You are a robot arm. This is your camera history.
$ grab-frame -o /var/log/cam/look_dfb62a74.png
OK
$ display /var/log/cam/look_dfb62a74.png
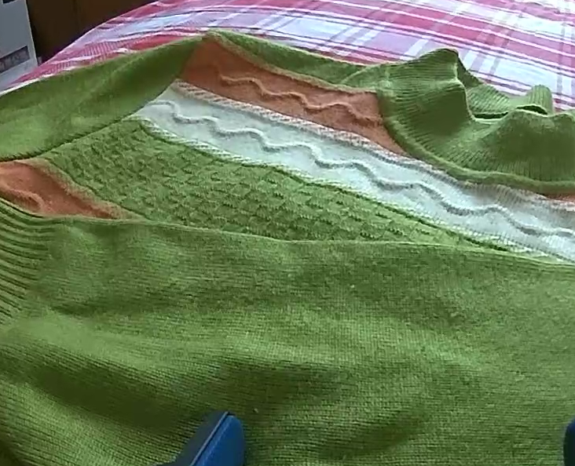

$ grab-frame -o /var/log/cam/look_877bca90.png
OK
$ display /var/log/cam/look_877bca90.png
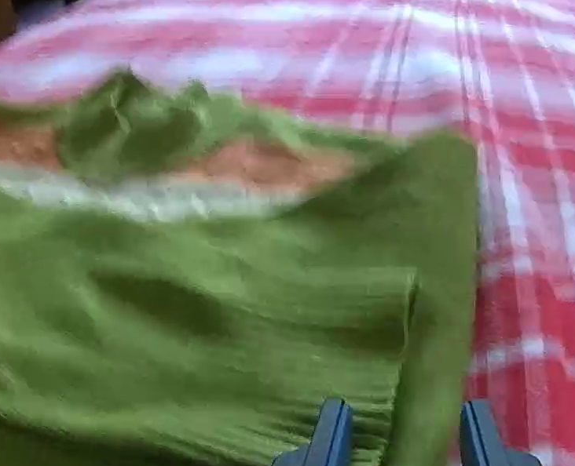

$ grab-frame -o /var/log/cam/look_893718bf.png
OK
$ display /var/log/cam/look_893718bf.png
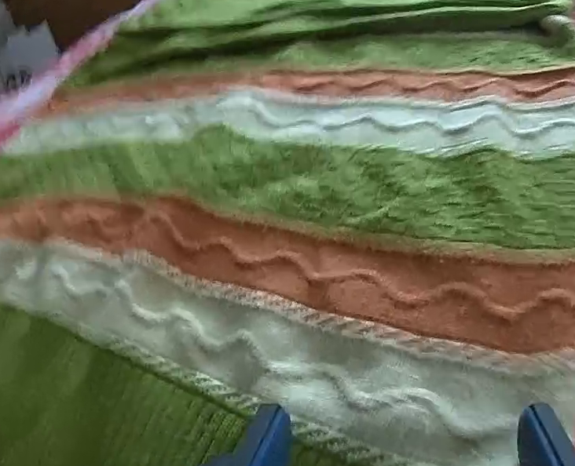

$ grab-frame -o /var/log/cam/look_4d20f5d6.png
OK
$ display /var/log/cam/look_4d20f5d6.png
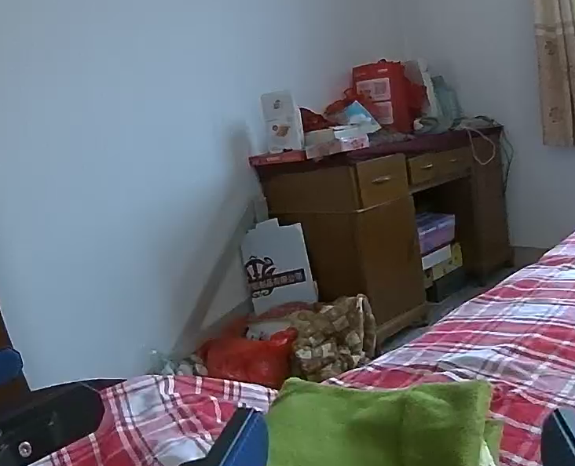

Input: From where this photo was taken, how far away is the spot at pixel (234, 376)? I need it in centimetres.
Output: Around 162.4 cm.
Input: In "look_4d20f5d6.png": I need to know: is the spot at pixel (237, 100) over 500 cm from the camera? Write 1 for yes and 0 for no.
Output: 0
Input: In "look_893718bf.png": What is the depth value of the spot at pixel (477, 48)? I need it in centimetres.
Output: Around 24.1 cm.
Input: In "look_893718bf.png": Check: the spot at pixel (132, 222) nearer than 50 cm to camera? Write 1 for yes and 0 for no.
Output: 1
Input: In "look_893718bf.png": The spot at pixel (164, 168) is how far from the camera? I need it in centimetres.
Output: Around 23.3 cm.
